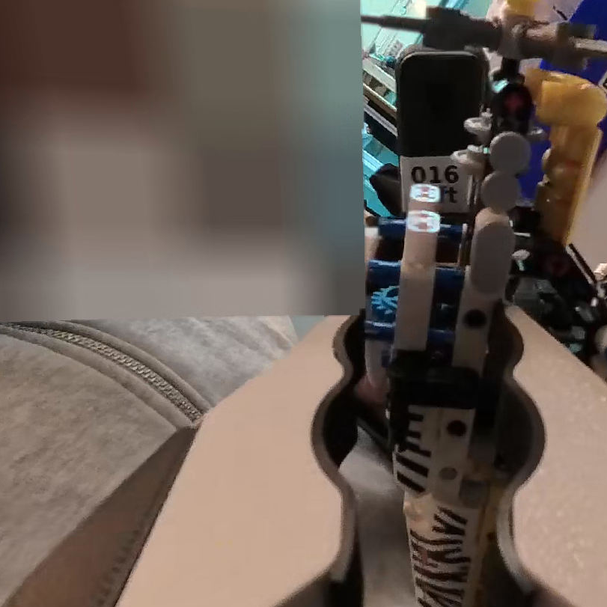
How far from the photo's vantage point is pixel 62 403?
0.210 metres

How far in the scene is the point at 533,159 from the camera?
1.693 ft

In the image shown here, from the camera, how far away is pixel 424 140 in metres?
0.301

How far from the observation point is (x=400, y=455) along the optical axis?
5.64 inches

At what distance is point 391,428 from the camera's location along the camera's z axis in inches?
5.54

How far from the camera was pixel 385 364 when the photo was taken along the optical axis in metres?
0.144

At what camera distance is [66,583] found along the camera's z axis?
74 mm

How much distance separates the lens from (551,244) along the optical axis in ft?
0.445

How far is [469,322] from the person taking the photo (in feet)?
0.412
